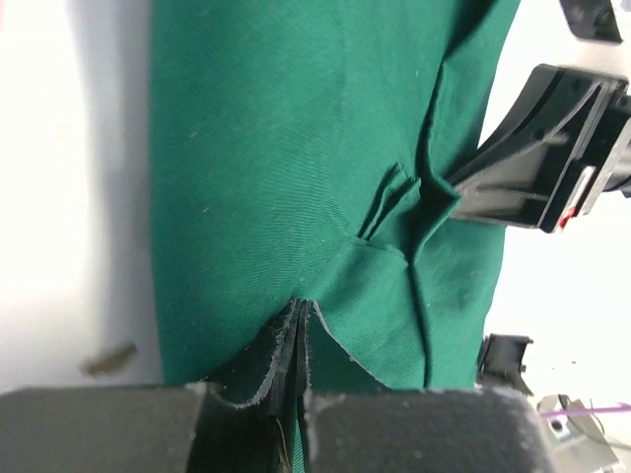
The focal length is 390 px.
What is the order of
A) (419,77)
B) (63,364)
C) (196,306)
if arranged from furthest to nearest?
(419,77) → (196,306) → (63,364)

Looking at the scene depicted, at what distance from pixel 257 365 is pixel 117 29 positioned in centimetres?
6.9

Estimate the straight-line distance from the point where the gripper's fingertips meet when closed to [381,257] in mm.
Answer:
64

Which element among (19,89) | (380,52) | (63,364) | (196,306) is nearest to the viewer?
(19,89)

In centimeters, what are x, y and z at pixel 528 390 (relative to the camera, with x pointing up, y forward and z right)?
(-22.1, 55.6, 30.3)

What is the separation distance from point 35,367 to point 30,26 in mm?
57

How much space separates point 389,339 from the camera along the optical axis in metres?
0.214

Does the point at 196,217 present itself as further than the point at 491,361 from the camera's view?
No

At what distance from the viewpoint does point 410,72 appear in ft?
0.633

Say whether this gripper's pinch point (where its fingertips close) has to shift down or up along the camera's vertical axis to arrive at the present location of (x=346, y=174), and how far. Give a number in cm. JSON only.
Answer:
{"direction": "up", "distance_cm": 5.1}

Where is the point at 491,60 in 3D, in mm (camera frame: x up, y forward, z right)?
(111, 235, 105)

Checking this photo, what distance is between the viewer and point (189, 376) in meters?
0.104

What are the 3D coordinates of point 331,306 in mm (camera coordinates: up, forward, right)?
(-30, 169, 4)

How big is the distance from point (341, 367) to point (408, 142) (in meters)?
0.160

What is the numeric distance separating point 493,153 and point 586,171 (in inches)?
2.23

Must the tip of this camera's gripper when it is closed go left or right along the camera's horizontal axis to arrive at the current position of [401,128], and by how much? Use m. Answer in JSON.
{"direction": "right", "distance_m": 0.050}

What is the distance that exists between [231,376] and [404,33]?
167 mm

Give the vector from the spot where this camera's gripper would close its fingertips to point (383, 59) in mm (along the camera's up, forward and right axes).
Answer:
(102, 16, 34)

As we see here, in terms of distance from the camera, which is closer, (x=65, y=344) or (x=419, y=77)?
(x=65, y=344)

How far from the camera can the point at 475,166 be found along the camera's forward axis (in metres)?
0.258

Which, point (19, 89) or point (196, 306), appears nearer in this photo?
point (19, 89)

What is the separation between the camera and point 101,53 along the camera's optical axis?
61mm

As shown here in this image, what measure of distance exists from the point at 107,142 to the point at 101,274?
26 millimetres

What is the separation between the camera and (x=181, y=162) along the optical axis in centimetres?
8.5

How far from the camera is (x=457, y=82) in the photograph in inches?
8.99

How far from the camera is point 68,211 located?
0.065 m

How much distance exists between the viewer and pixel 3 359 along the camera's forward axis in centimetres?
6.4
